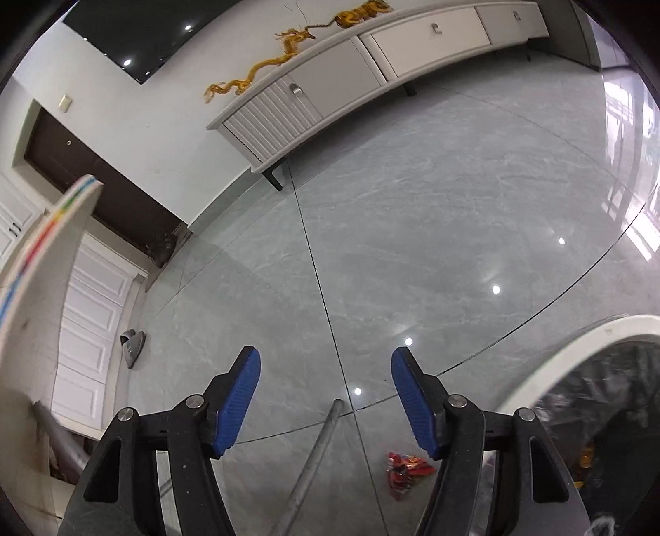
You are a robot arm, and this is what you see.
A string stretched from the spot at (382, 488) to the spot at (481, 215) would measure 21.4 inches.
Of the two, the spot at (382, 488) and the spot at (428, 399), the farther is the spot at (382, 488).
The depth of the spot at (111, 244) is 64.7 inches.
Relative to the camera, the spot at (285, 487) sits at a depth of 15.4 inches.
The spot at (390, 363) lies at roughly 16.5 inches from the camera.
